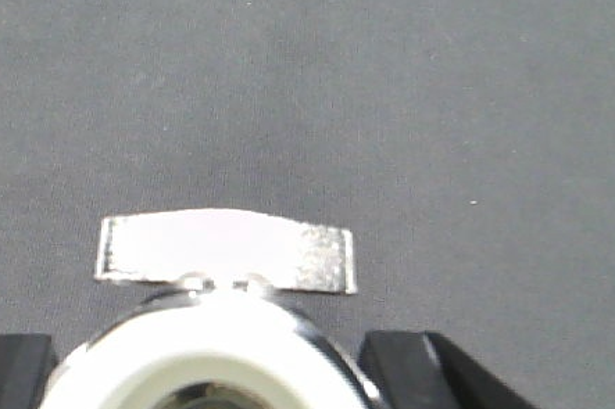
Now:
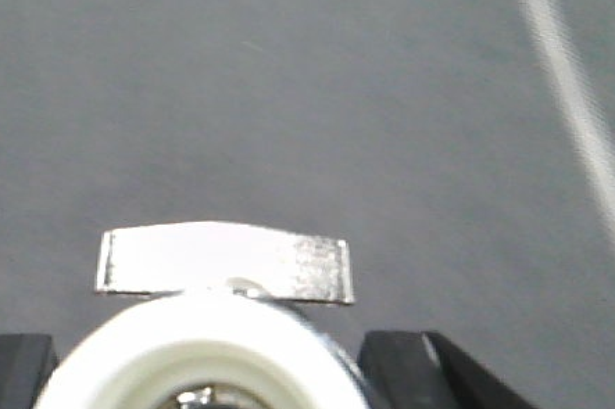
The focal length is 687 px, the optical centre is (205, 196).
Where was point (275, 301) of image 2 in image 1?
moved
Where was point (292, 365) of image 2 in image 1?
moved
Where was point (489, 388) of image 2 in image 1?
on the gripper
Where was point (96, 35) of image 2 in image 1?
[289, 157]
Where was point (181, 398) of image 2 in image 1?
moved
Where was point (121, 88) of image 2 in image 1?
hidden
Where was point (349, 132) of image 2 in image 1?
[578, 332]
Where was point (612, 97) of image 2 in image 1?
out of view
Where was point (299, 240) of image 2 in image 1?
moved
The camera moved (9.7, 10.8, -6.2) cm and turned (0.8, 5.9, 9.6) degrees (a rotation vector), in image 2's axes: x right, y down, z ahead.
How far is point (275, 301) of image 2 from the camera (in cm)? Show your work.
In image 1: it moved, so can't triangulate
Estimated depth ≈ 9.5 cm
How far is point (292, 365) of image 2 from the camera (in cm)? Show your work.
In image 1: it moved, so can't triangulate
Estimated depth ≈ 9.1 cm
